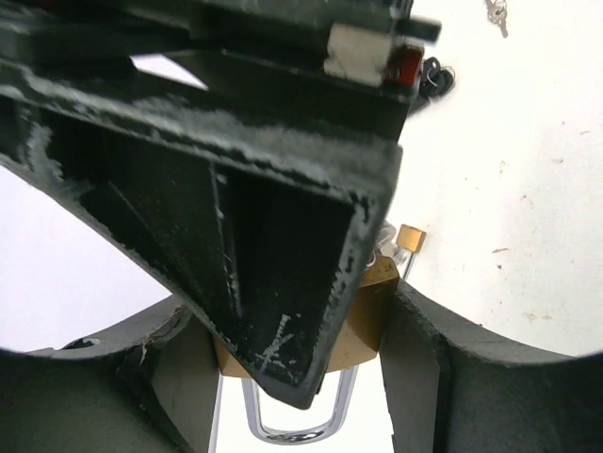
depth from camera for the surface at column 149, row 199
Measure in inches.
2.9
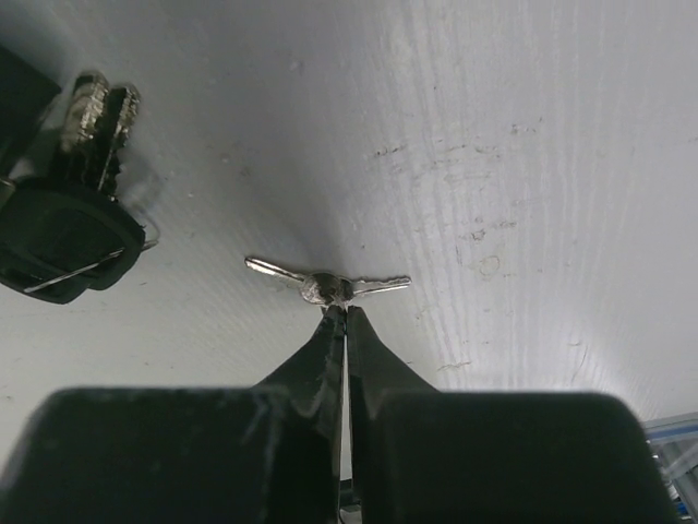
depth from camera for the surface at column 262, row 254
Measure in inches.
5.3
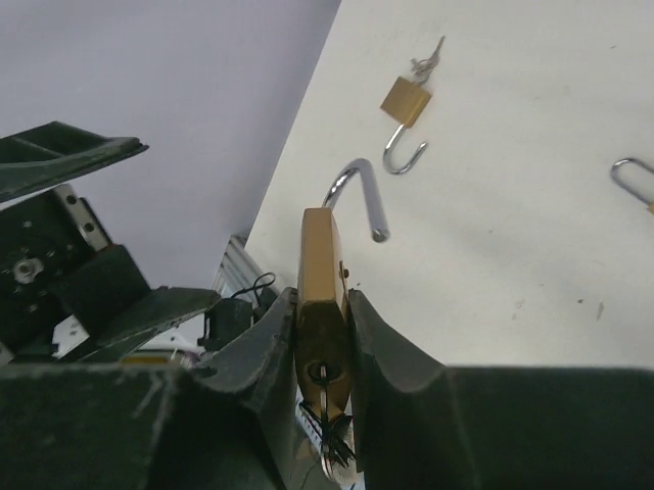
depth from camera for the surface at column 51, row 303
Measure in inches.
9.6
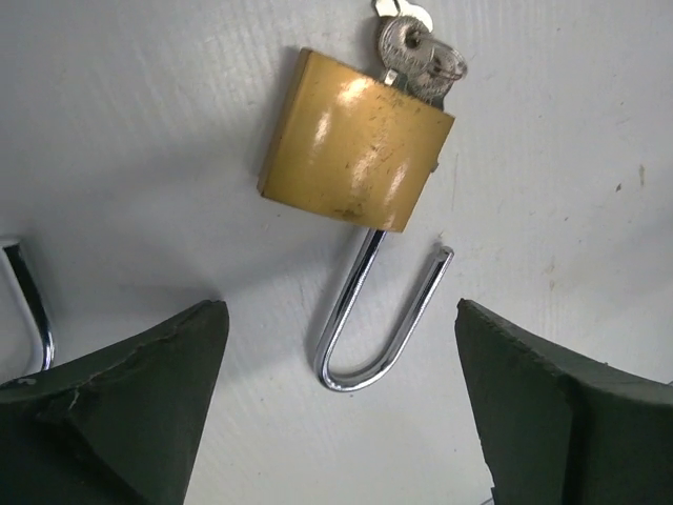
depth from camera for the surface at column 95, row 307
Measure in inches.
5.3
